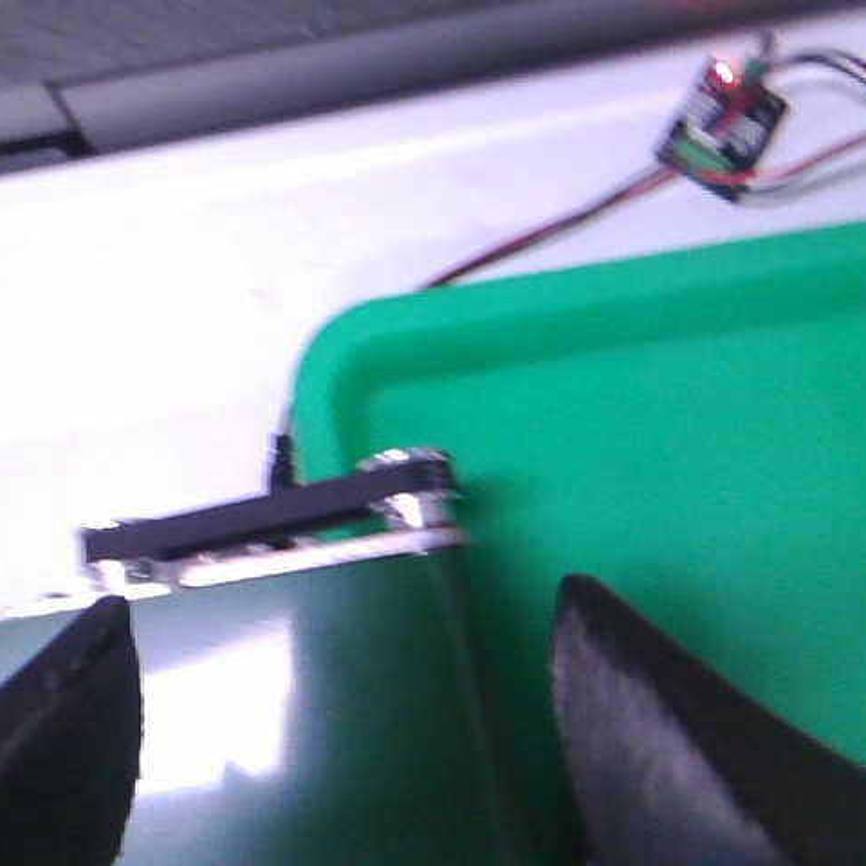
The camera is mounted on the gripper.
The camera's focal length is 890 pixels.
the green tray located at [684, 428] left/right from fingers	right 0.115 m
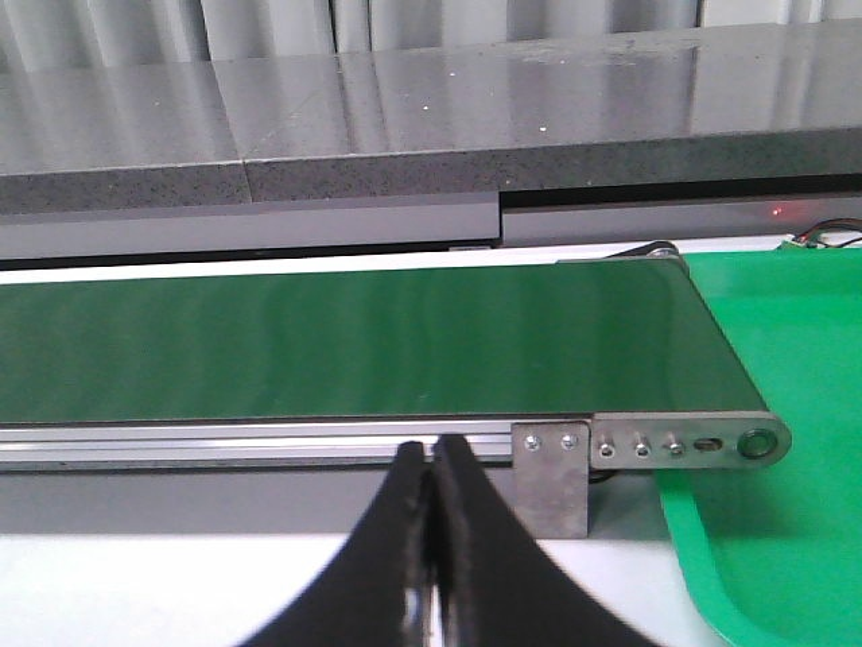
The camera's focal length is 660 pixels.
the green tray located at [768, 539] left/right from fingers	right 0.152 m
